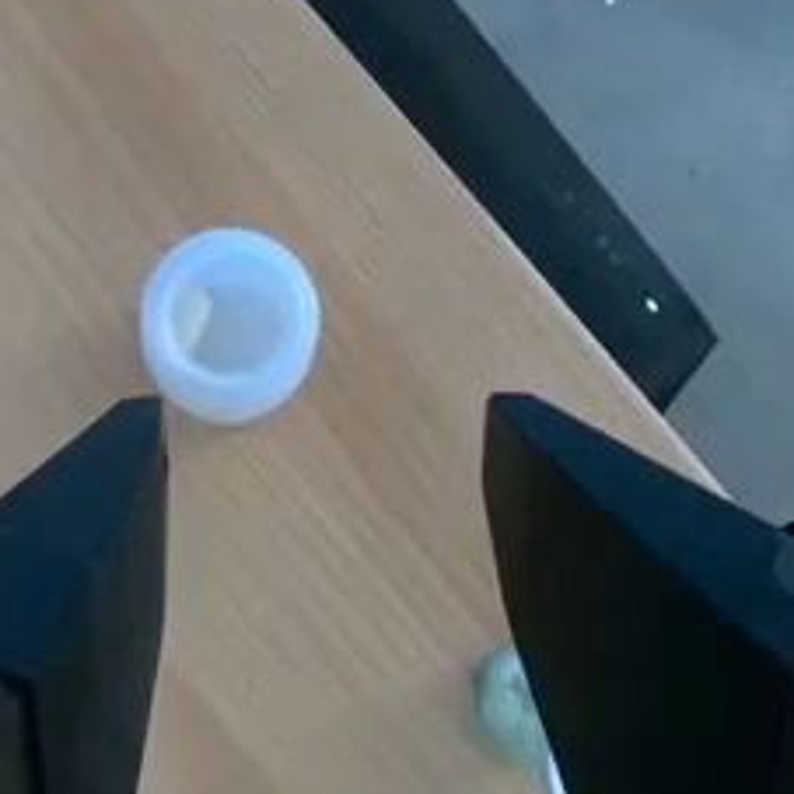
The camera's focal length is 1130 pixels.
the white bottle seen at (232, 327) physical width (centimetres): 3.2
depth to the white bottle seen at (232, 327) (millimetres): 195
